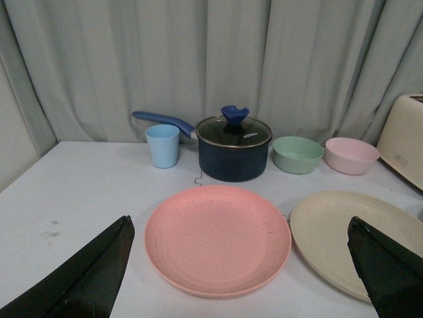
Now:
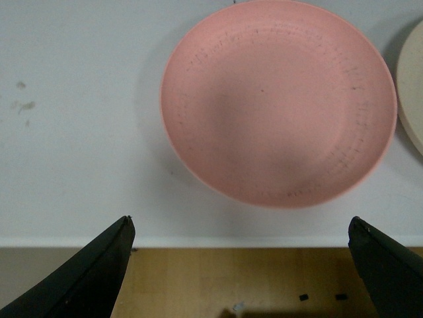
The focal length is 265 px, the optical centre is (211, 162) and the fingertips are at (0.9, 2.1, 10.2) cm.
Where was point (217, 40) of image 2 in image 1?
[187, 204]
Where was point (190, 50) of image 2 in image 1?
[169, 208]
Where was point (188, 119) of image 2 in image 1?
[161, 245]
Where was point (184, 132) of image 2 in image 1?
[157, 252]
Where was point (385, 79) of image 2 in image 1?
[285, 226]
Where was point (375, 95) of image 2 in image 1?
[281, 235]
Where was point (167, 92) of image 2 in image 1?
[150, 229]
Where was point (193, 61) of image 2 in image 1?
[170, 214]
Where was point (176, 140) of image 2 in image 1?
[151, 256]
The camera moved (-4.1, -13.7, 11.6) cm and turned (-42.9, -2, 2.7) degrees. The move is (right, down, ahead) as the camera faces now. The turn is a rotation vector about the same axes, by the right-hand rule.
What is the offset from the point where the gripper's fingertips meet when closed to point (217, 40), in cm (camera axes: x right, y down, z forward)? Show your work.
In image 1: (187, 204)
Lens distortion: small
With the camera's turn undone = (187, 204) rotated by (42.9, 2, -2.7) degrees = (190, -15)
Parallax in y = -15 - 40 = -55 px
Pixels from centre = -15 - 162 = -177 px
Depth = (focal length * move down - pixels from centre * move ahead) / parallax = (265 * (-13.7) - (-177) * 11.6) / (-55) = (-3630.5 - (-2053.2)) / (-55) = -1577.3 / (-55) = 28.7 cm
Right of the camera ≈ 0.7 cm
Down from the camera ≈ -13.4 cm
Offset = (right, down, depth) - fingertips = (0.7, -13.4, 28.7) - (0.9, 2.1, 10.2) = (-0.2, -15.5, 18.5) cm
Between the fingers? no
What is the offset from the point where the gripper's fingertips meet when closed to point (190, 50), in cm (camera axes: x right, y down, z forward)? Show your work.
In image 1: (169, 208)
Lens distortion: small
With the camera's turn undone = (169, 208) rotated by (42.9, 2, -2.7) degrees = (170, -8)
Parallax in y = -8 - 50 = -58 px
Pixels from centre = -8 - 162 = -170 px
Depth = (focal length * move down - pixels from centre * move ahead) / parallax = (265 * (-13.7) - (-170) * 11.6) / (-58) = (-3630.5 - (-1972)) / (-58) = -1658.5 / (-58) = 28.6 cm
Right of the camera = (x - centre x) * depth / focal length = (190 - 211) * 28.6 / 265 = -2.3 cm
Down from the camera = (y - centre y) * depth / focal length = (50 - 162) * 28.6 / 265 = -12.1 cm
Offset = (right, down, depth) - fingertips = (-2.3, -12.1, 28.6) - (0.9, 2.1, 10.2) = (-3.2, -14.2, 18.4) cm
Between the fingers? no
